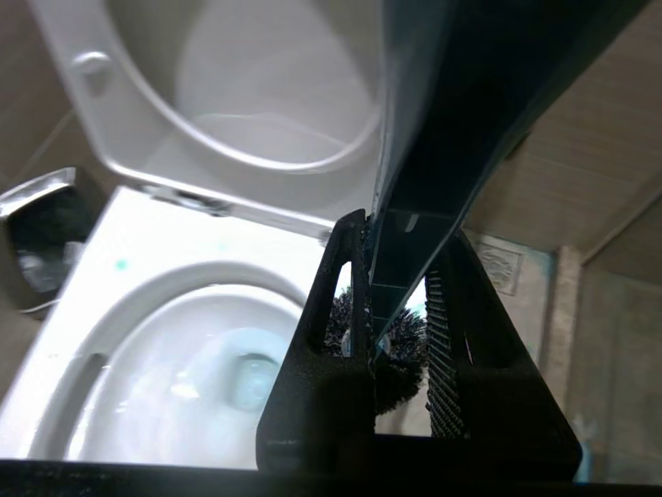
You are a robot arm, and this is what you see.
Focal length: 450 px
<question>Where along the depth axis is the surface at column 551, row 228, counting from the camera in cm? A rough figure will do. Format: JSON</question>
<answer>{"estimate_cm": 83}</answer>
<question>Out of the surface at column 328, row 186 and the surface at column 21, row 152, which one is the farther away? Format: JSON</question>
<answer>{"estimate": "surface at column 21, row 152"}</answer>
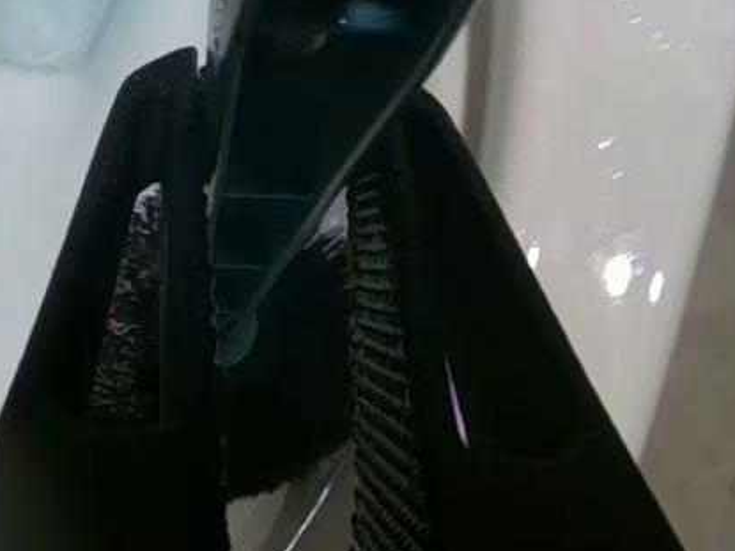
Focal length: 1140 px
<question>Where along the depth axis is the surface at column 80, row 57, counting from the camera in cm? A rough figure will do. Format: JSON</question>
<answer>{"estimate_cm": 43}</answer>
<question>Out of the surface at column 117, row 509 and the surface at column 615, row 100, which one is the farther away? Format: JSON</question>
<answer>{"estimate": "surface at column 615, row 100"}</answer>
